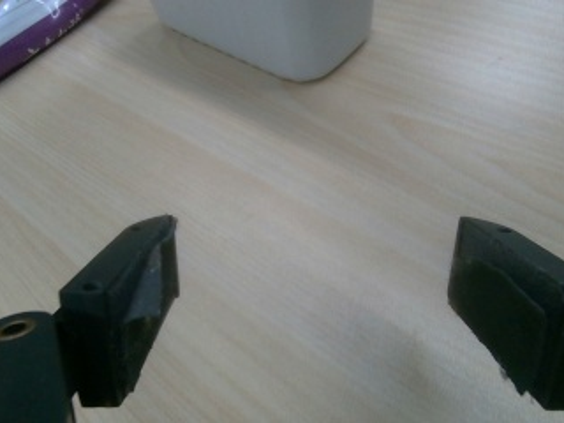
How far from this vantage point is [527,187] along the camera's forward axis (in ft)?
0.54

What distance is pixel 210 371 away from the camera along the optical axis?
0.470ft

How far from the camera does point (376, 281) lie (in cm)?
15.2

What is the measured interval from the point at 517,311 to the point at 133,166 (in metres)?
0.18

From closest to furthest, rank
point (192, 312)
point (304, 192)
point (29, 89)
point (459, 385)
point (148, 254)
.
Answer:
point (148, 254)
point (459, 385)
point (192, 312)
point (304, 192)
point (29, 89)

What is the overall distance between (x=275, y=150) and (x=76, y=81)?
151mm

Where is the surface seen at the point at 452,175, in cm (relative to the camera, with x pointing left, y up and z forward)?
(-7.6, 1.6, 17.2)

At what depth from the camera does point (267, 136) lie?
0.655 ft

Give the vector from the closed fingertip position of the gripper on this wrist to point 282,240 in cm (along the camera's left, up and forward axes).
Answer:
(0.7, -0.6, 5.5)

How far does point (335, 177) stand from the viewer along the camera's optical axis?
181 mm

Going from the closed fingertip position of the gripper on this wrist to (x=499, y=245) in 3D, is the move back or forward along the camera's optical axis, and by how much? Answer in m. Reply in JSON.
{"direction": "back", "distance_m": 0.034}

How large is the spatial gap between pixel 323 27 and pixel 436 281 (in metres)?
0.13

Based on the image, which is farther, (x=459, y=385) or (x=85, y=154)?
(x=85, y=154)

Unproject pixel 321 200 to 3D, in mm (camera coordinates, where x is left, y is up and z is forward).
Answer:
(-18, 5, 175)

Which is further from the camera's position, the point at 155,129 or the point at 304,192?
the point at 155,129

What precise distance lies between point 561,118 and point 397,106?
0.07m

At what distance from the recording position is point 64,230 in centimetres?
18.7

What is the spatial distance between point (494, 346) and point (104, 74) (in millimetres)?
260

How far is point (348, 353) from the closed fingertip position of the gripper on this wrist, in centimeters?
5.6

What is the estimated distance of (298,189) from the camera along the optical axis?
0.18m

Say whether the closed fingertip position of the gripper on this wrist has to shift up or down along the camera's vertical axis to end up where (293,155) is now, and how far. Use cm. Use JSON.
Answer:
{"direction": "up", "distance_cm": 3.4}

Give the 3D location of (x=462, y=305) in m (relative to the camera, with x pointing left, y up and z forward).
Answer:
(-0.042, -0.022, 0.090)

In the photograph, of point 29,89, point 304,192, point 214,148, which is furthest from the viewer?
point 29,89

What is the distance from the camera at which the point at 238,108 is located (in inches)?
8.40

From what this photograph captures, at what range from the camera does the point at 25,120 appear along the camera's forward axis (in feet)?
0.77

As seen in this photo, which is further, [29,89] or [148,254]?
[29,89]

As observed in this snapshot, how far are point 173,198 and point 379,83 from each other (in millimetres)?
125
